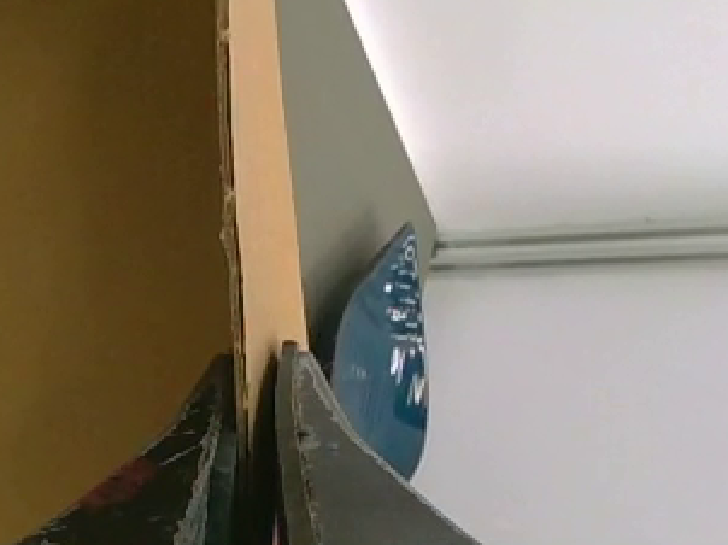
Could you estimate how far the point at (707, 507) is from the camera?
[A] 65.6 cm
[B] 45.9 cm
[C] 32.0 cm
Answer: A
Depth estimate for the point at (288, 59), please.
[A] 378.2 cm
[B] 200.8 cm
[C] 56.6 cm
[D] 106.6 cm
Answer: C
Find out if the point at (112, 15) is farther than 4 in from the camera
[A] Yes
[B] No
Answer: A
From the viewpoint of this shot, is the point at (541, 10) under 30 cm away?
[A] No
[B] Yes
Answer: A
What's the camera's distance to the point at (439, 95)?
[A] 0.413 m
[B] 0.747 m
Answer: B
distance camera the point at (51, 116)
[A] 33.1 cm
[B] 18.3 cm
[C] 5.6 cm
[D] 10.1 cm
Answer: B
